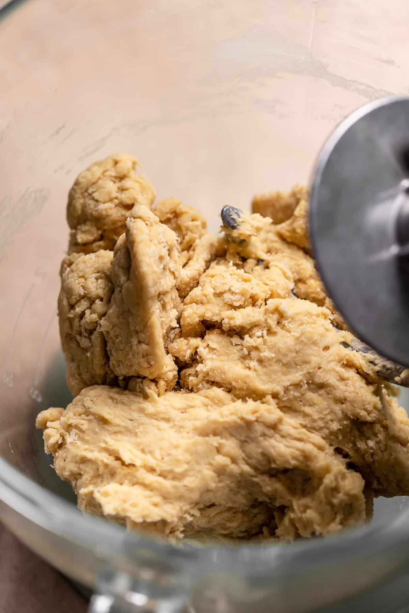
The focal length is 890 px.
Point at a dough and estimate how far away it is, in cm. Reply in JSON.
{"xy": [201, 466], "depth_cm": 34.3}
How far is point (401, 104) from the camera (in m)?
0.309
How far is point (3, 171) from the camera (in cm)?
41.9
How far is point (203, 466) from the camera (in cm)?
34.3
